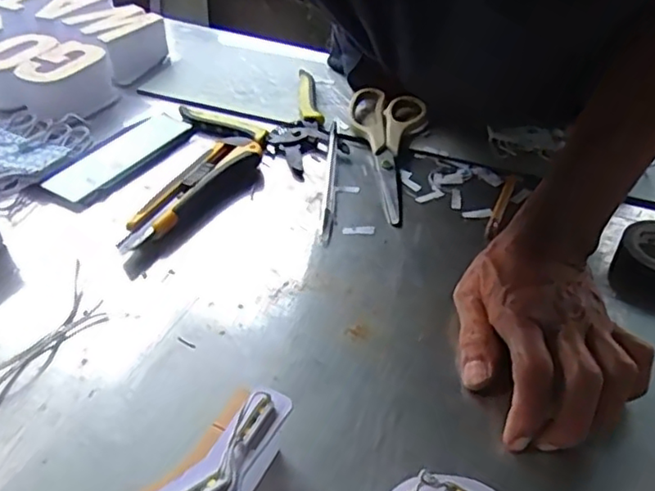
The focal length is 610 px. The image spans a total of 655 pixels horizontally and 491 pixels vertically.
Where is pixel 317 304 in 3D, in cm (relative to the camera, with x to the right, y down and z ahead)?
(-0.7, 4.0, 41.8)

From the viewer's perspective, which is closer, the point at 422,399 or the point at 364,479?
the point at 364,479

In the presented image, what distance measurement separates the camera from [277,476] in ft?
1.052

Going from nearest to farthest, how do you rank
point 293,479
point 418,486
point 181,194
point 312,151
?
point 418,486
point 293,479
point 181,194
point 312,151

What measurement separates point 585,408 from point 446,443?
80 millimetres

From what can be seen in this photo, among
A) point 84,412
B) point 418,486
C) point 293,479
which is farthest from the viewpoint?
point 84,412

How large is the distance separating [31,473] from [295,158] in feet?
1.053

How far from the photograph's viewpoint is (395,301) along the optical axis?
0.420 m

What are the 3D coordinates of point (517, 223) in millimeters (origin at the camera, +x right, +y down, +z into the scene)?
(130, -15, 413)

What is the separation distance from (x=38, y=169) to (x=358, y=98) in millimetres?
298

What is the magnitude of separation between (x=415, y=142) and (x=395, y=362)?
25.6cm

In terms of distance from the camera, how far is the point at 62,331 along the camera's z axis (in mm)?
400

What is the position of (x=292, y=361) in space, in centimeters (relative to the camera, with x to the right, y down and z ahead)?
(-2.1, 7.2, 38.2)

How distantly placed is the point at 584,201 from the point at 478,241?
89 millimetres

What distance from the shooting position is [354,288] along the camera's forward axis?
431 mm

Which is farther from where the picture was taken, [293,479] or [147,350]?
[147,350]

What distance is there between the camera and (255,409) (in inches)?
11.68

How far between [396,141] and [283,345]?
0.245 metres

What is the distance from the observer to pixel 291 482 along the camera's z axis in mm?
320

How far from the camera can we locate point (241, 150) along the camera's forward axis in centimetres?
53.2

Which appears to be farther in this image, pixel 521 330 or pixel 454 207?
pixel 454 207

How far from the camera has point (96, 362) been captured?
1.263ft

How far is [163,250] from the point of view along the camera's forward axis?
463 mm
